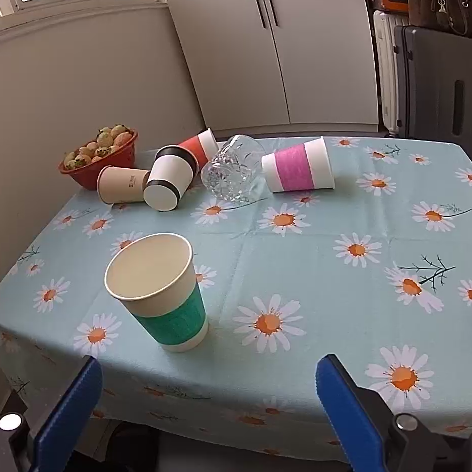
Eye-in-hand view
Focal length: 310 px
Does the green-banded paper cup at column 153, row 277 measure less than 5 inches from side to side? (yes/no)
yes

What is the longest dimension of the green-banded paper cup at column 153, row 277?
4.0 inches

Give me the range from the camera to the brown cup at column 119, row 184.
18.7 inches

